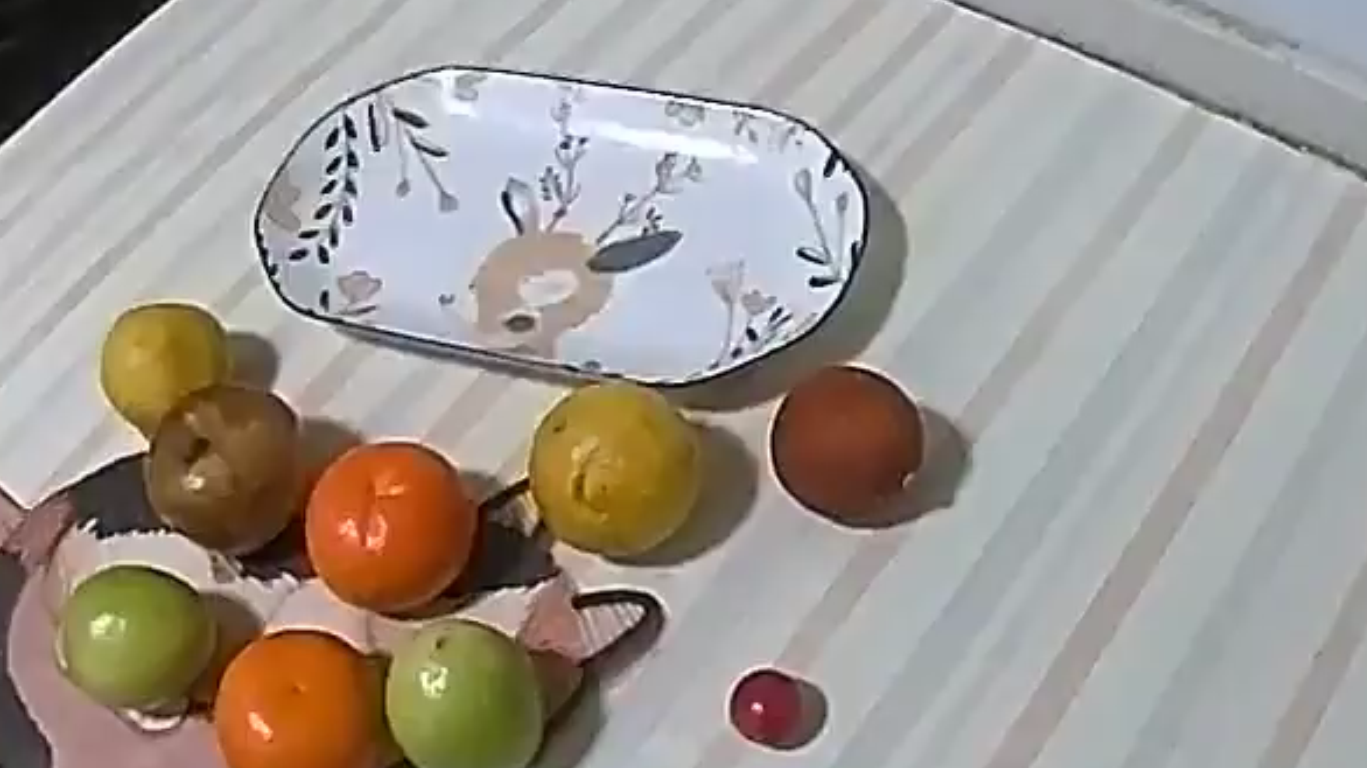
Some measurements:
If you faced the camera, which of your ears, left or right, would be nearer to the oval flowered plate near (x=435, y=152)?
Right.
Sorting detections by x ascending, would the oval flowered plate near (x=435, y=152) come after or before an object sitting exactly at the image centre?
Before.
